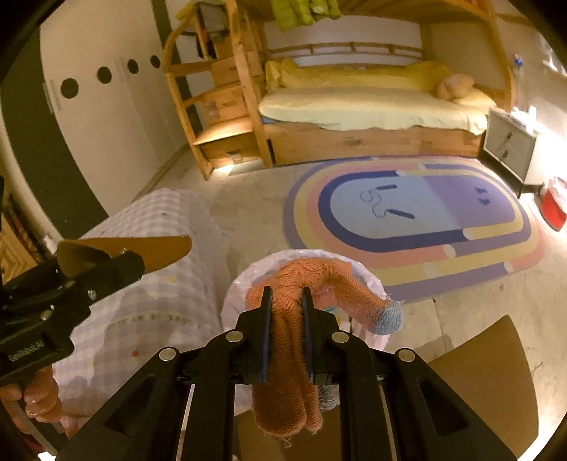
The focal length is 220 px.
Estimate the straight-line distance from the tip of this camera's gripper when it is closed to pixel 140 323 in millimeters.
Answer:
200

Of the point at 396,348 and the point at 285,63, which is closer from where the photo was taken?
the point at 396,348

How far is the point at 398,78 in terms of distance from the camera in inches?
58.12

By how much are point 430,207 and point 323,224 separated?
0.50m

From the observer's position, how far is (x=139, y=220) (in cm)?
36.5

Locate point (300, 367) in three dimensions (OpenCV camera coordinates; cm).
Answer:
(0.6, 5.6, 8.7)

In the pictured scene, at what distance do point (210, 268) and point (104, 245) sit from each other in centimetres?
31.3

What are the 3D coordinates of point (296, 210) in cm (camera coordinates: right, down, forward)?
(4.3, -13.6, 96.3)

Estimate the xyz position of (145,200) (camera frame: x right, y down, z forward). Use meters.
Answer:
(-0.330, -0.097, 0.430)

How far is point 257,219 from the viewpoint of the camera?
38.49 inches

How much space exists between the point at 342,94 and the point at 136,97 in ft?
5.42

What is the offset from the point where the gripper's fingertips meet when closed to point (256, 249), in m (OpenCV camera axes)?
(-0.119, -0.005, 0.719)

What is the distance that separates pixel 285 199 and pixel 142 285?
0.85m

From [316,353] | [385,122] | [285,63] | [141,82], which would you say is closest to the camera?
[316,353]

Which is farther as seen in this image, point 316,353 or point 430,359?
point 430,359

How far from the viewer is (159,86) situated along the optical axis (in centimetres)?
147.1

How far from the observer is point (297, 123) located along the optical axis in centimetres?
107.5

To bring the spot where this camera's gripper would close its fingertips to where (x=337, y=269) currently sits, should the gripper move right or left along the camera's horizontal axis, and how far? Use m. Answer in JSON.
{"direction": "right", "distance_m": 0.031}

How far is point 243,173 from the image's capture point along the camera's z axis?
1.33 m

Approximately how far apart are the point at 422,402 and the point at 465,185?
4.269 feet

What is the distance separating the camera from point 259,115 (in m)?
1.06

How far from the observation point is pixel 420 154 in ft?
3.66

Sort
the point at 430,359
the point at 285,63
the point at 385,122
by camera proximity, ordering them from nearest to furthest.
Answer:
1. the point at 430,359
2. the point at 385,122
3. the point at 285,63

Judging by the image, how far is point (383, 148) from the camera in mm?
1123

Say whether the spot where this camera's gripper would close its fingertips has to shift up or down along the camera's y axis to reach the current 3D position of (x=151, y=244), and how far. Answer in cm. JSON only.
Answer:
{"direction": "up", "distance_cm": 3.4}

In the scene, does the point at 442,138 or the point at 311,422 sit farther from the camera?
the point at 442,138

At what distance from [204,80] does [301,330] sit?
2.87 metres
